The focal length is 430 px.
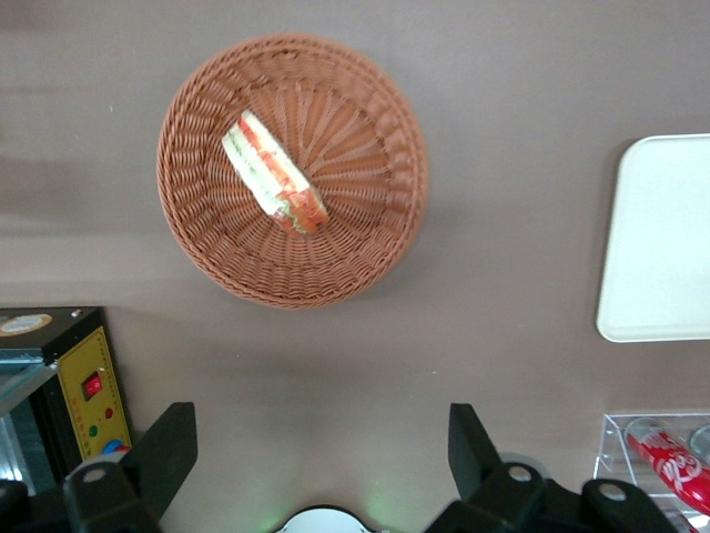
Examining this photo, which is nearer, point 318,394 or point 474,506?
point 474,506

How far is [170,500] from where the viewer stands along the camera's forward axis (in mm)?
126

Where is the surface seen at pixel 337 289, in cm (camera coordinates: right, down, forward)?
(-2.4, 2.0, 51.2)

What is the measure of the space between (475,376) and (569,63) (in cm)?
40.7

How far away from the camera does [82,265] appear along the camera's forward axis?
556 mm

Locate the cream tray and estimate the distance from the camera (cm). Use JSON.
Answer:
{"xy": [666, 239], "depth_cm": 54.0}

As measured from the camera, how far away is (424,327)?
58.0 centimetres

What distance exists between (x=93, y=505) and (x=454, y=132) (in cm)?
49.1

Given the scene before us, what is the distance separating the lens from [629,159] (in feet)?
1.665

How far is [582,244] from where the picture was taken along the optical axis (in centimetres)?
54.3

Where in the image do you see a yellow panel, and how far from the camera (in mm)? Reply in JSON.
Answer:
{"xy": [89, 389], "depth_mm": 541}

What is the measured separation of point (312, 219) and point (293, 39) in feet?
0.583

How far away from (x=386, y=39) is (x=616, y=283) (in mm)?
418

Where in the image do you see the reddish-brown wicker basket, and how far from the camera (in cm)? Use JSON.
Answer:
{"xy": [366, 232], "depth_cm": 52.4}

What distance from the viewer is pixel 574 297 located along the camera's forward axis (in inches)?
22.27

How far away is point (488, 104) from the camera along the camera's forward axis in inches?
19.37

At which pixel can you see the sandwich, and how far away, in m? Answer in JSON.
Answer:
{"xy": [274, 176], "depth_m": 0.413}

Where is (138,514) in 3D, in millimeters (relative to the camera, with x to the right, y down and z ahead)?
(-44, 49, 86)

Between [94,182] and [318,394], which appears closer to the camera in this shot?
[94,182]

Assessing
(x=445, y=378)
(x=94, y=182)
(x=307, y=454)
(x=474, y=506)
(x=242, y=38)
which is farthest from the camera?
(x=307, y=454)

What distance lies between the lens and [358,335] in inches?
23.04
